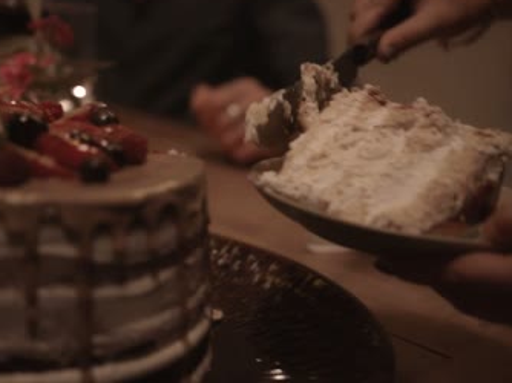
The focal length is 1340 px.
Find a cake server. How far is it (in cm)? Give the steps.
Position in the image: (288, 100)
Endpoints: (250, 141), (410, 11)
Apparent span = √((410 - 250)² + (141 - 11)²) = 206 px
Real span ≈ 14.7 cm
Depth = focal length · real span / apparent span = 1340 · 14.7 / 206 = 95.6 cm
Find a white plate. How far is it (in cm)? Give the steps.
Position in the image: (368, 235)
Endpoints: (249, 176), (491, 247)
Apparent span = √((491 - 249)² + (247 - 176)²) = 252 px
Real span ≈ 15.7 cm
Depth = focal length · real span / apparent span = 1340 · 15.7 / 252 = 83.5 cm
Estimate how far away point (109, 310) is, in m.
0.806
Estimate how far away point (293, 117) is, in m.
0.961
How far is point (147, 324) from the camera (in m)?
0.824
